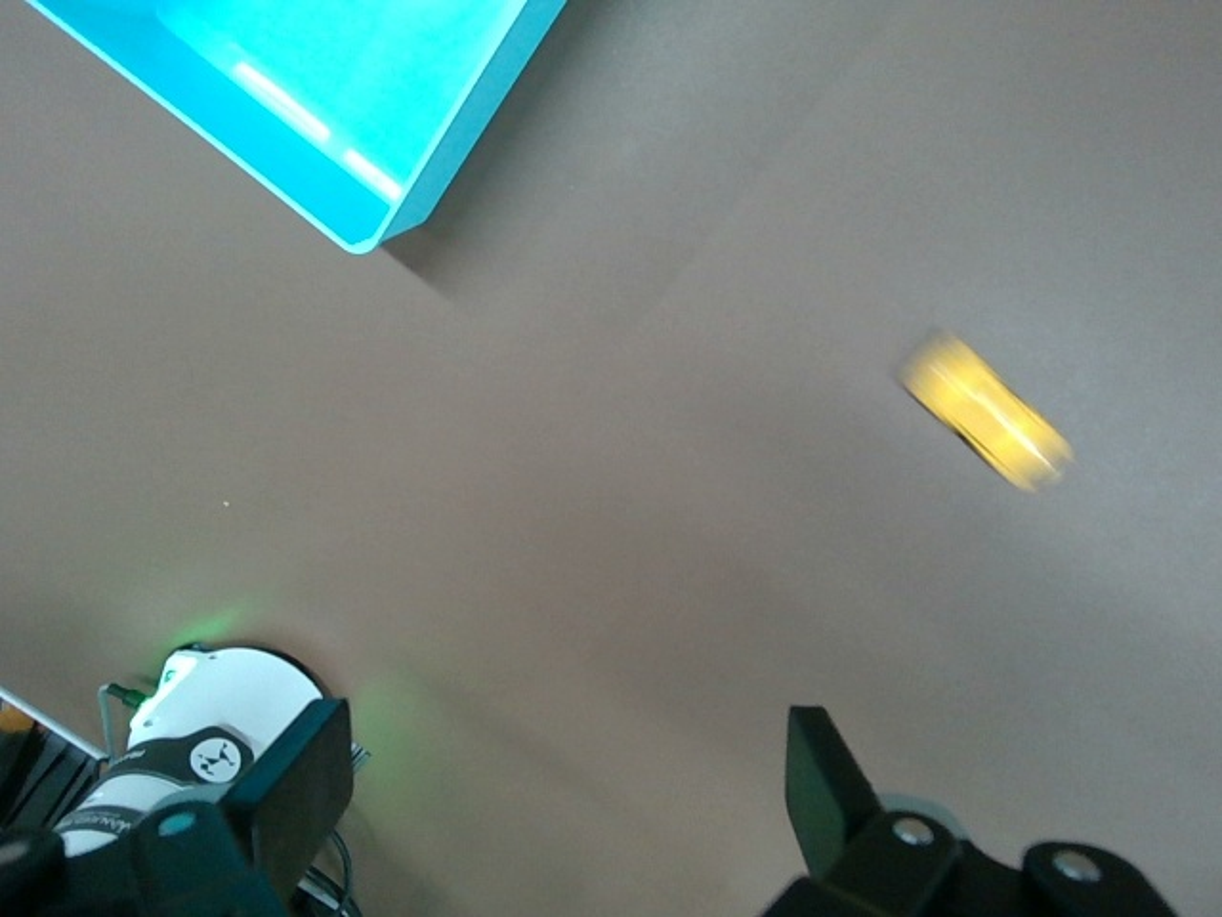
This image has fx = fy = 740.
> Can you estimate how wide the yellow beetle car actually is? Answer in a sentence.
From the image, the width of the yellow beetle car is estimated at 1.8 in.
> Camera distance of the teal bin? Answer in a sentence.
The estimated depth of the teal bin from the camera is 19.7 in.
